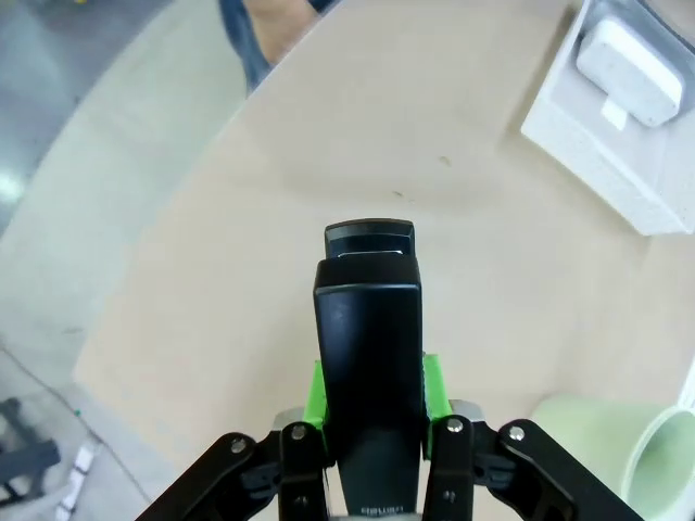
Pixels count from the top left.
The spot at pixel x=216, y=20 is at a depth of 133.2cm.
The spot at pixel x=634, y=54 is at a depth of 30.5cm.
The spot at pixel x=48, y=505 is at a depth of 104.9cm.
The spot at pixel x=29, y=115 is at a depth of 124.4cm.
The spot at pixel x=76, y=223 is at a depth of 121.9cm.
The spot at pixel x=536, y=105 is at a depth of 30.8cm.
